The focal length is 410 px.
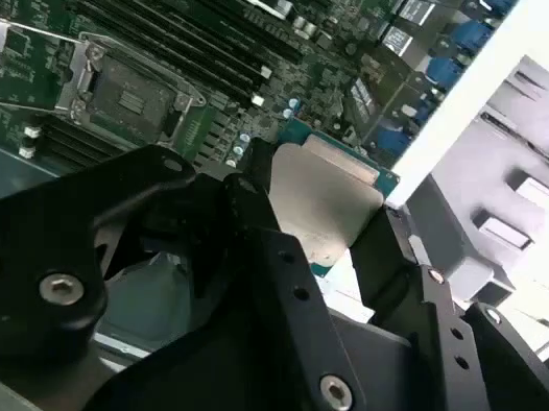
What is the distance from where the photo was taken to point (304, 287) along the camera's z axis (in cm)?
7.9

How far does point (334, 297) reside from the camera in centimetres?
44.6

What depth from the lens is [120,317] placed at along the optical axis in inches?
11.06

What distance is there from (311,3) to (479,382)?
0.281 meters

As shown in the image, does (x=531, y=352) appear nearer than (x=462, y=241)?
Yes

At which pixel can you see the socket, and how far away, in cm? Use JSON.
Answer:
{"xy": [133, 94], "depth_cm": 33.5}

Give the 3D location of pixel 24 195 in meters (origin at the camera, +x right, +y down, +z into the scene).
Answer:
(-0.044, -0.002, 0.075)

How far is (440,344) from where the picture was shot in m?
0.084

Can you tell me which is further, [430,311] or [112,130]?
[112,130]

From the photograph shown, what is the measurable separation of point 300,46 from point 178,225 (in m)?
0.245

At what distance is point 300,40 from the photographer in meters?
0.307

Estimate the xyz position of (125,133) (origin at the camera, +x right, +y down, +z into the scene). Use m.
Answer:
(-0.124, -0.061, 0.351)

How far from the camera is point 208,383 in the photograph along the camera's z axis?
0.207 feet

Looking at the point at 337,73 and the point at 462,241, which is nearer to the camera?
the point at 462,241

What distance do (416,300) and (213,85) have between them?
0.879ft

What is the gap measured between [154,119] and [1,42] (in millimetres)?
111

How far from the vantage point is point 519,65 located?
29.9cm

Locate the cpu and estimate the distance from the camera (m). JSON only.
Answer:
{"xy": [320, 199], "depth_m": 0.145}

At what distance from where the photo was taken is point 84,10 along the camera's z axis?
0.304m
